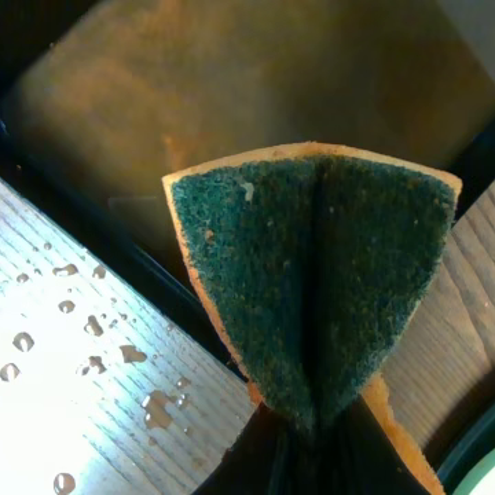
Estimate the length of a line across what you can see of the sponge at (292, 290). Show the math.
Actual size: about 4.0 cm
Edge pixels: (209, 315), (442, 245)
Apparent size = sqrt((442 - 209)^2 + (315 - 245)^2) = 243 px
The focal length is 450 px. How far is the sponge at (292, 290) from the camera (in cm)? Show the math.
Distance from the camera = focal length * actual size / apparent size = 450 * 4.0 / 243 = 7.4 cm
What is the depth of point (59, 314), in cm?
20.6
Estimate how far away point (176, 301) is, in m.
0.203
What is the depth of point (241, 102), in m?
0.213
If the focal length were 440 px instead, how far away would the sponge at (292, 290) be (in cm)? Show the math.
Distance from the camera = focal length * actual size / apparent size = 440 * 4.0 / 243 = 7.2 cm
